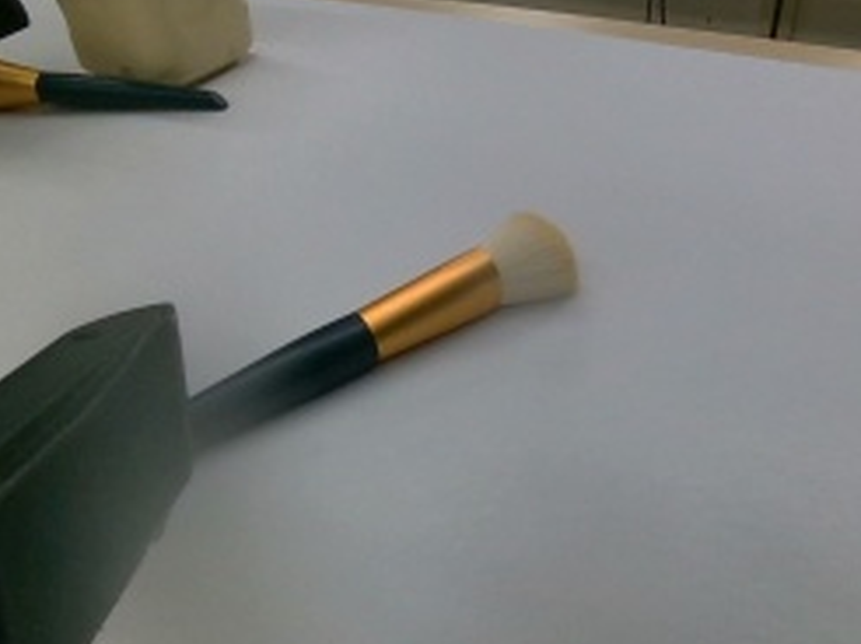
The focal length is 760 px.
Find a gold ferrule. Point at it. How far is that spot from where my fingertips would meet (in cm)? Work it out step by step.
Where the fingertips would meet: at (544, 323), depth ~ 11.2 cm
Gold ferrule: at (453, 295), depth ~ 23.7 cm
Forward = object depth - fingertip depth = 23.7 - 11.2 = 12.5 cm
Right of the fingertips ~ -1.9 cm
Down from the fingertips ~ -0.1 cm
Straight-line distance = sqrt(forward**2 + right**2 + down**2) = sqrt(12.5**2 + (-1.9)**2 + (-0.1)**2) = 12.6 cm
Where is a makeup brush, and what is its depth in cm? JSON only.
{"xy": [516, 271], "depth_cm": 24.6}
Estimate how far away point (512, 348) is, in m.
0.237
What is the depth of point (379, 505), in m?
0.190
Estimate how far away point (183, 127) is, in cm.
38.2
